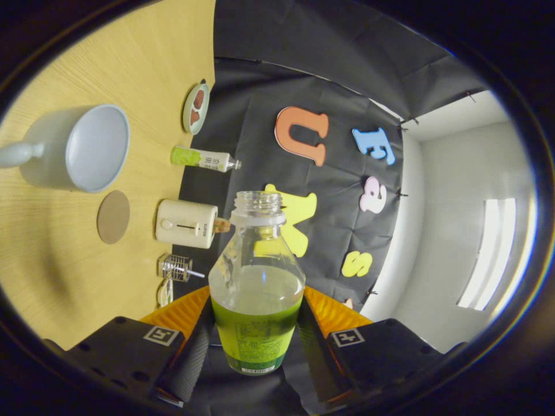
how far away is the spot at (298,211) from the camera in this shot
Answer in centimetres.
86.0 centimetres

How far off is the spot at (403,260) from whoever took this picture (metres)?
1.174 metres

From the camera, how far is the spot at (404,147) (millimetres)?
1054 millimetres

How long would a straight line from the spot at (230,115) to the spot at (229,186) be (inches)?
14.1 inches

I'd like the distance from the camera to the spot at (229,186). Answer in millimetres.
726 millimetres

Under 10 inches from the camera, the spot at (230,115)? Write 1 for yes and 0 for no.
0

